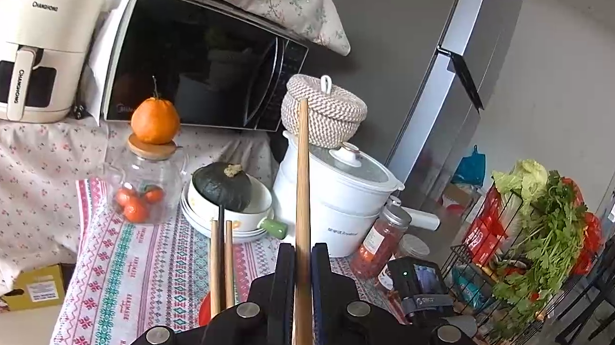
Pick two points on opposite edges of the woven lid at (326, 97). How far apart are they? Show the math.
True span ≈ 16.2 cm
Edges: (294, 75), (361, 121)
Span in the image = sqrt((361 - 294)^2 + (121 - 75)^2) = 81 px
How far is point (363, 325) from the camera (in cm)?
7.2
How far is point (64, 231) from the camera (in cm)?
48.7
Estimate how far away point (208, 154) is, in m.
0.711
